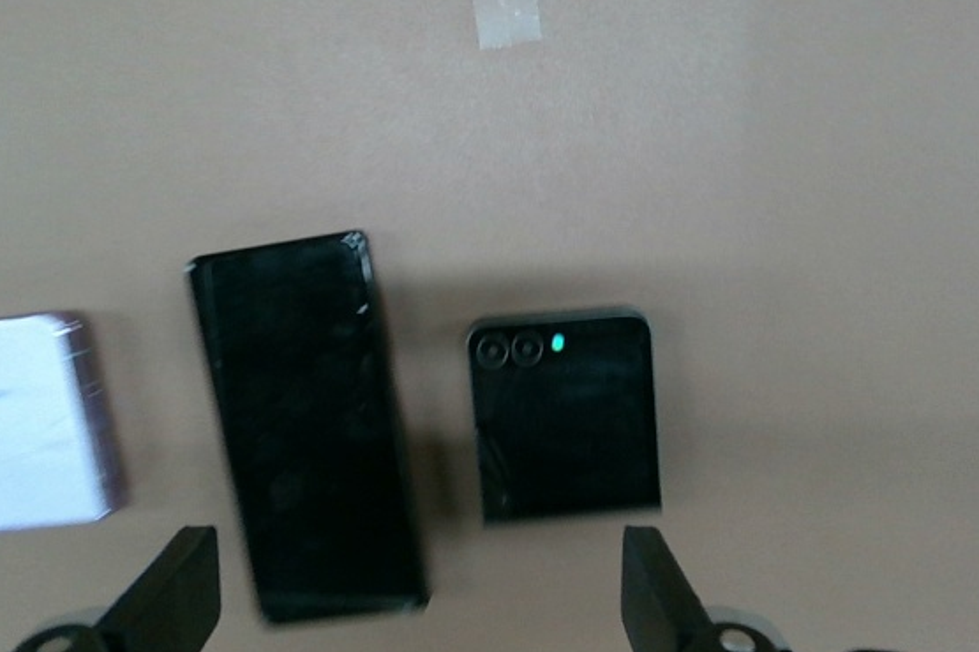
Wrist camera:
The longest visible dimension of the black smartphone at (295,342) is 0.156 m.
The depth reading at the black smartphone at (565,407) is 0.263 m.
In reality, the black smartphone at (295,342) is 0.070 m wide.
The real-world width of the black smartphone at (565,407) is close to 0.069 m.
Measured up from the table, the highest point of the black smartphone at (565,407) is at 0.017 m.
